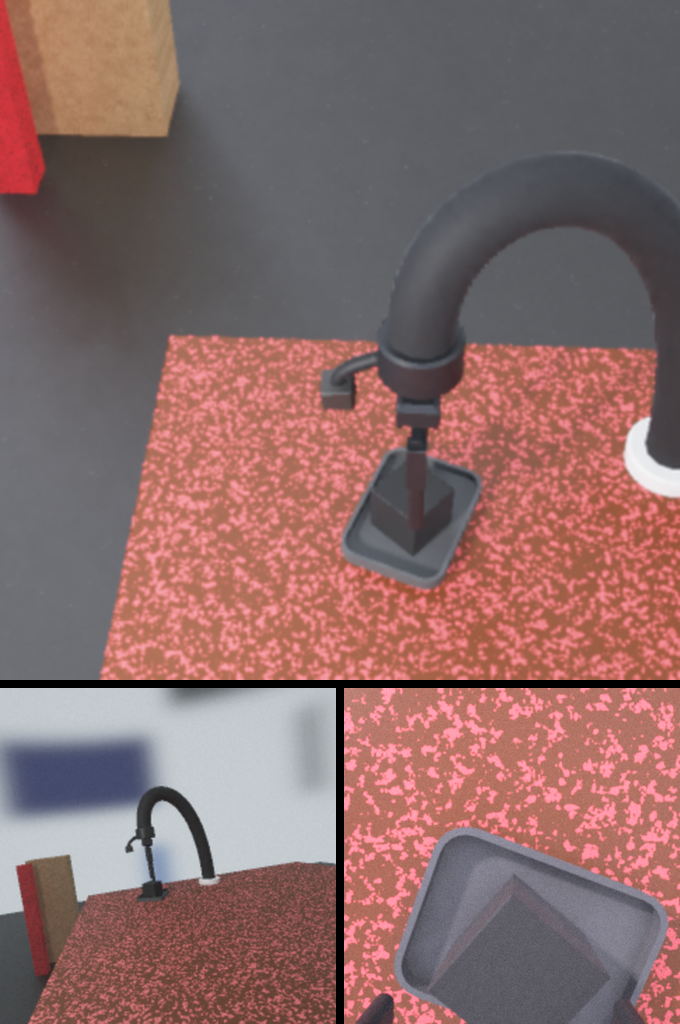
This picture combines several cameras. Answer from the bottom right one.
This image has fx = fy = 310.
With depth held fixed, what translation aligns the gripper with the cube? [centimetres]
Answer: Go 0.6 cm right and 1.4 cm up.
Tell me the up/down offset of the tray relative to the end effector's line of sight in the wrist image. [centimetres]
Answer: 3.0 cm up relative to the gripper axis.
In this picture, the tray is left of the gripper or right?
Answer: Going by the photo, right.
